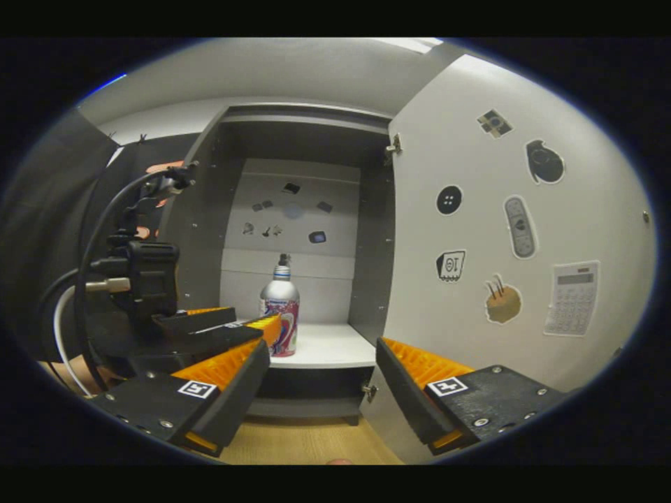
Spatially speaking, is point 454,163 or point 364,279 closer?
point 454,163

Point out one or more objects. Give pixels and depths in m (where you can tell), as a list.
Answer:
- swung-open door [500,230]: 0.140 m
- wooden tabletop [305,440]

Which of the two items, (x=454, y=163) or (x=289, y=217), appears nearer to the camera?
(x=454, y=163)

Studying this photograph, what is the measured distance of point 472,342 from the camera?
150mm

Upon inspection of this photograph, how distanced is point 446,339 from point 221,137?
555 mm

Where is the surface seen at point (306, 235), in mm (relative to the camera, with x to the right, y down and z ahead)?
(-78, -51, 601)

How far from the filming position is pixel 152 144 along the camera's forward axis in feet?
2.166

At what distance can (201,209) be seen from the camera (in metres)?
0.377

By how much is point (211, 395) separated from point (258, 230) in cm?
55.3

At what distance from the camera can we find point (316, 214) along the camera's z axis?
613mm

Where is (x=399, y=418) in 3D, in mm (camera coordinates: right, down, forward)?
(92, 253, 211)

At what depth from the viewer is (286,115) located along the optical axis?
38.9cm

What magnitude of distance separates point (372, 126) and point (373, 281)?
1.270 ft

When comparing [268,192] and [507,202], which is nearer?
[507,202]

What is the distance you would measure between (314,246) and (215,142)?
1.279 ft

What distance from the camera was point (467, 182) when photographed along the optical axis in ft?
0.590

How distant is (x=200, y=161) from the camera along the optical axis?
0.325m

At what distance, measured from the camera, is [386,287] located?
0.382 metres
